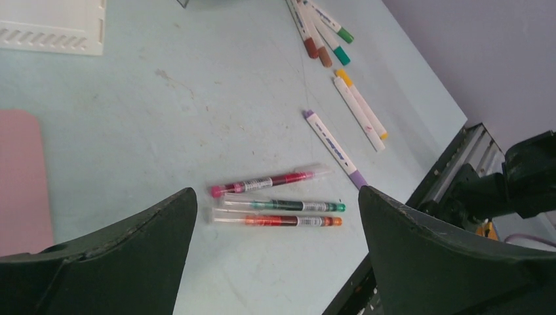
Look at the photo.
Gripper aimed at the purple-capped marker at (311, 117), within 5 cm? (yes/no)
no
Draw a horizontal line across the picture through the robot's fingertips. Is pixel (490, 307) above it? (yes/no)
no
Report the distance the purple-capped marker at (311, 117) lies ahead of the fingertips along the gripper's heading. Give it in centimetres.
17.3 cm
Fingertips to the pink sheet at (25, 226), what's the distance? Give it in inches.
6.2 in
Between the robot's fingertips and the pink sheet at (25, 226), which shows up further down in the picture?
the pink sheet at (25, 226)
